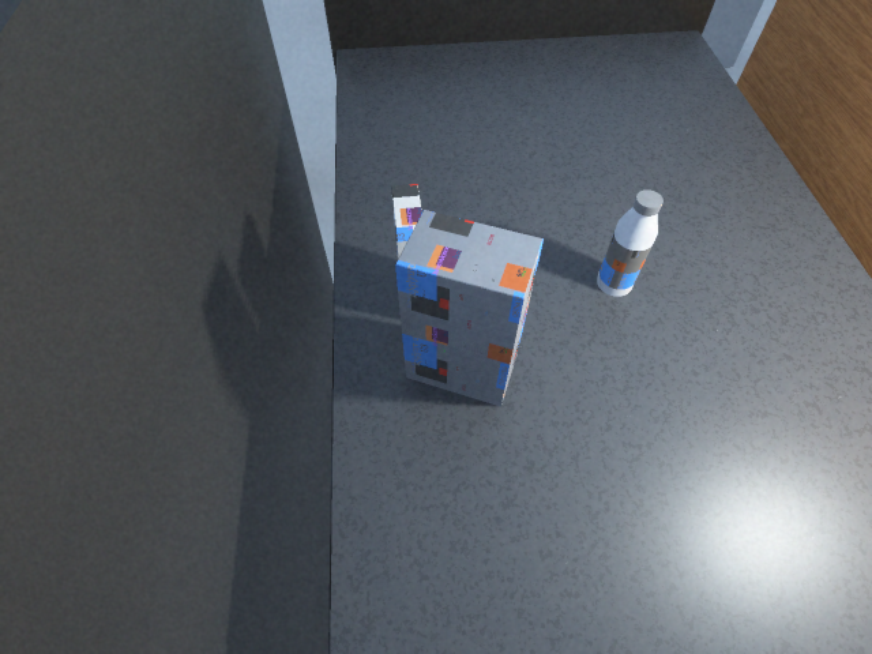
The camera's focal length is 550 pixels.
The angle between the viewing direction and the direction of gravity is 34 degrees.
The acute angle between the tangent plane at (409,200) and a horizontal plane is 0 degrees.
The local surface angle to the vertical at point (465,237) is 90 degrees.
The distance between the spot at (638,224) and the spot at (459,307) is 27 cm.
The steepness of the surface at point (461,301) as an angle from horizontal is 90 degrees.
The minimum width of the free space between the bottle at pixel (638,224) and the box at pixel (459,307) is 16 cm.
